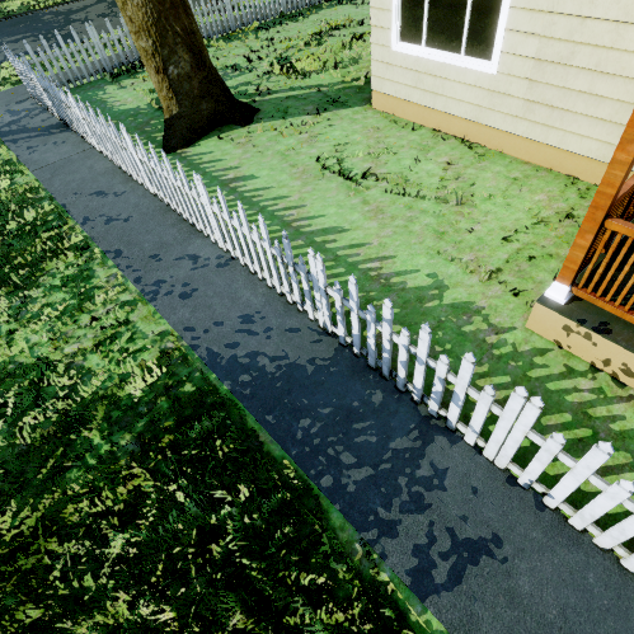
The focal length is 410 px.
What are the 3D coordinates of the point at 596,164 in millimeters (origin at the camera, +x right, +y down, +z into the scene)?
(3848, -2089, 5449)

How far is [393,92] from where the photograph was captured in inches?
291

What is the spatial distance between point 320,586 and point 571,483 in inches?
76.5

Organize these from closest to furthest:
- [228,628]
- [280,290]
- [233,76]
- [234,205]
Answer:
[228,628] → [280,290] → [234,205] → [233,76]

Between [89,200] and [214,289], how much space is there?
3.47m

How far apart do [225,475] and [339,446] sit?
1.05m

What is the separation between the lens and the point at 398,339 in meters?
3.48

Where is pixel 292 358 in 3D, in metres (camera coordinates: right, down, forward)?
(-0.25, 0.46, 4.37)

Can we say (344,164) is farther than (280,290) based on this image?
Yes

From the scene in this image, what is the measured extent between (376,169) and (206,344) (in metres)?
3.96

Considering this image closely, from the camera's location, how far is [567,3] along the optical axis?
477 centimetres

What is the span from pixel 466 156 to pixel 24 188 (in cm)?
753

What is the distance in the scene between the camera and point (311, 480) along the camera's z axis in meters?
3.47

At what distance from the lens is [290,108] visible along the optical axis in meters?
8.44

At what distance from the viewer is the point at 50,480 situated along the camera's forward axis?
379 centimetres

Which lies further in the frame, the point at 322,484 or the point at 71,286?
the point at 71,286

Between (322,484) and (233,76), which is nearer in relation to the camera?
(322,484)

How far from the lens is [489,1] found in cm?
546

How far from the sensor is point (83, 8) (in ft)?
58.9

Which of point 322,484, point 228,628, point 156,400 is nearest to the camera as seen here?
point 228,628

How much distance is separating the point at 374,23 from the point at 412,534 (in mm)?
7665

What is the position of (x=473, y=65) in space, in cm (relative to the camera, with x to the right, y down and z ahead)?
(233, -372, 602)

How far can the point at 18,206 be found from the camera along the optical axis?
285 inches
